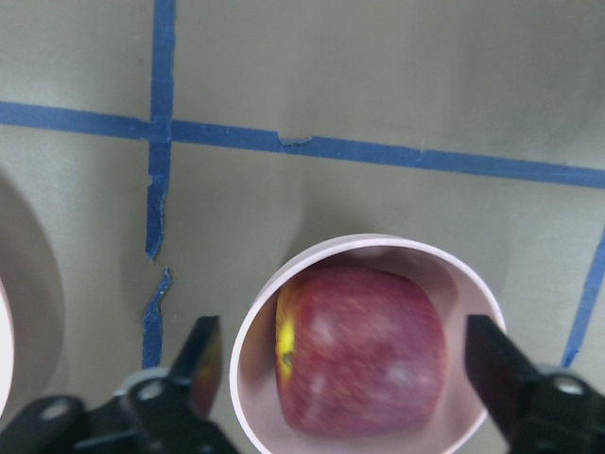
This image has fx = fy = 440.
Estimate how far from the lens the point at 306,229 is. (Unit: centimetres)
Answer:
22.4 cm
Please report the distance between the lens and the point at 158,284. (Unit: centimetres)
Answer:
22.4 cm
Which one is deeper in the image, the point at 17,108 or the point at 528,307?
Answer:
the point at 528,307
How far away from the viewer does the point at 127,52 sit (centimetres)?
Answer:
19.4 cm
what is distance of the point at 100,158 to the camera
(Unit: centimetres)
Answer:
20.5 cm
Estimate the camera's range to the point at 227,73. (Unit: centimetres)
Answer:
20.1 cm
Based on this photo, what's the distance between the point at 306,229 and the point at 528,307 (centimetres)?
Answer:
13.5 cm
